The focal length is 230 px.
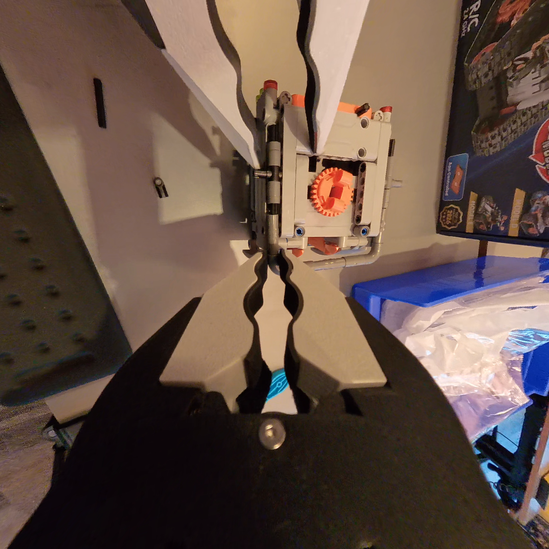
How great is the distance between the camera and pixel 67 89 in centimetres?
16.6

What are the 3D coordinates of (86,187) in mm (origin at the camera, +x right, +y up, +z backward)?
(-150, 70, -184)

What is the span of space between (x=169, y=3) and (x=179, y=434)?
12.2 cm

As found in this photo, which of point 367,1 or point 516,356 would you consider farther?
point 516,356

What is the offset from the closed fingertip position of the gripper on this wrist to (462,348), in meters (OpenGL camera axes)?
(0.192, -0.090, -0.083)

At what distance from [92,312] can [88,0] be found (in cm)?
22.5

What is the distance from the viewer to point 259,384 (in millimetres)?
276

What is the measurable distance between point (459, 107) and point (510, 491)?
9.702 ft

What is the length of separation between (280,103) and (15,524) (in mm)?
2178

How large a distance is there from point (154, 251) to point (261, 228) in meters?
0.119

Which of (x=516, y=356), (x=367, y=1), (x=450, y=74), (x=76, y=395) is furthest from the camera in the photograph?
(x=516, y=356)

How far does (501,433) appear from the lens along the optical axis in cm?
215.1

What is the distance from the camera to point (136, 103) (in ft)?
0.594

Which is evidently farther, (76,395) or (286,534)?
(76,395)

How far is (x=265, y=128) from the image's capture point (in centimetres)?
13.0

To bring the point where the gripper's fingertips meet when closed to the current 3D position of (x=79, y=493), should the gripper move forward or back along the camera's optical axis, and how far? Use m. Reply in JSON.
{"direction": "back", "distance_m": 0.109}

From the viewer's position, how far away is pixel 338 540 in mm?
37

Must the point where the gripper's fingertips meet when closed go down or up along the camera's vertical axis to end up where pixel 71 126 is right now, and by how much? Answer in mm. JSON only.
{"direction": "up", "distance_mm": 95}

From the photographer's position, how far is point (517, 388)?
0.296m

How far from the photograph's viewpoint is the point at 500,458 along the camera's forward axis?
201.7 centimetres

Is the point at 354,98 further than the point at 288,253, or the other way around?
the point at 354,98

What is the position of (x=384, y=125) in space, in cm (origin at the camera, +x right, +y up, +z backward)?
(6.9, 9.3, -14.4)

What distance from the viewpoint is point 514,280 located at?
0.794ft

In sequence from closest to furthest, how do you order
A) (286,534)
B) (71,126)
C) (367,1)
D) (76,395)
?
(286,534)
(367,1)
(71,126)
(76,395)

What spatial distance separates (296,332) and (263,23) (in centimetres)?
26.2

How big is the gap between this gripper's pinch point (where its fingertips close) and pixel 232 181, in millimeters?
108

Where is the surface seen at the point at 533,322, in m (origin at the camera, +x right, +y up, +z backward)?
(0.257, -0.048, -0.228)
